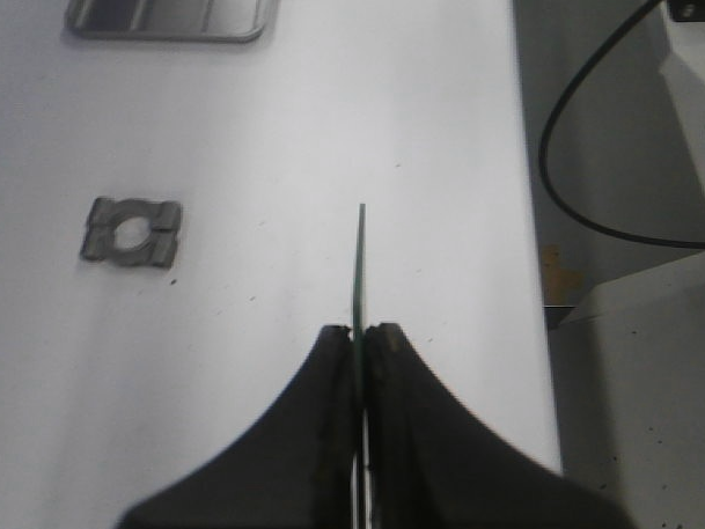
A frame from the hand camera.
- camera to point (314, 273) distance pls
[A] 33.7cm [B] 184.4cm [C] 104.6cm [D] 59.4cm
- [A]
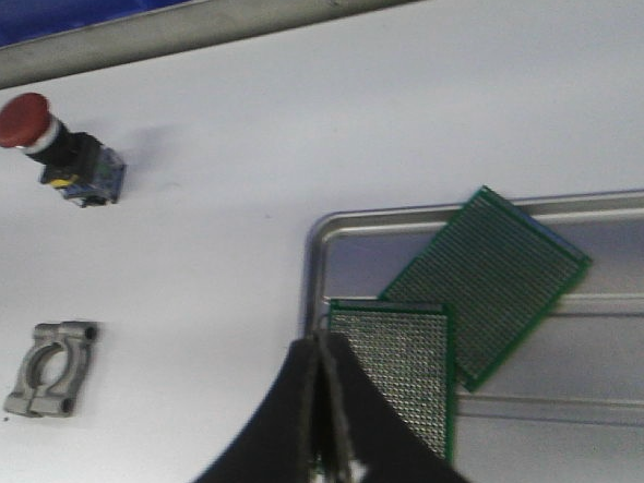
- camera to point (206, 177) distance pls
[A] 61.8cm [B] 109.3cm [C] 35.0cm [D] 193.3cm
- [C]
